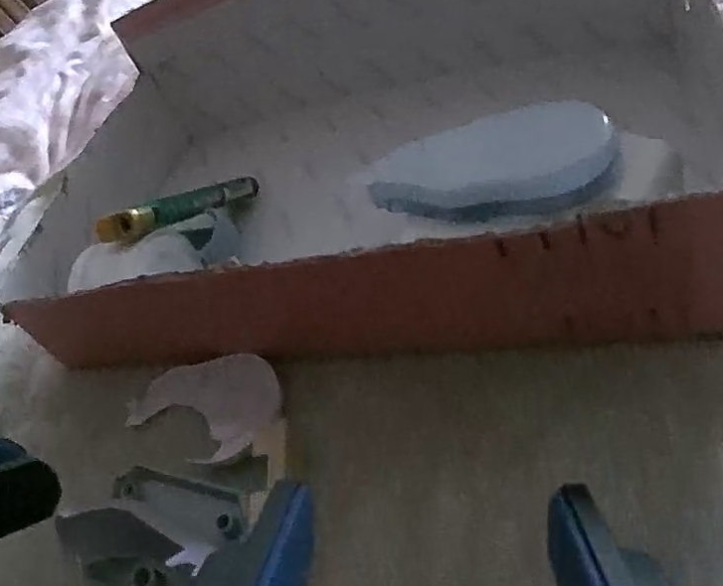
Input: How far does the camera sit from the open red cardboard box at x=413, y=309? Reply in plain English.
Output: The open red cardboard box at x=413, y=309 is at a depth of 16.4 centimetres.
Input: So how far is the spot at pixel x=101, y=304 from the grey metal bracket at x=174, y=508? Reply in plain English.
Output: The 3D distance between the spot at pixel x=101, y=304 and the grey metal bracket at x=174, y=508 comes to 7.4 centimetres.
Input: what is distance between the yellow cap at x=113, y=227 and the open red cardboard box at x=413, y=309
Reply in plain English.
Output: A straight line from the yellow cap at x=113, y=227 to the open red cardboard box at x=413, y=309 would be 12.1 centimetres long.
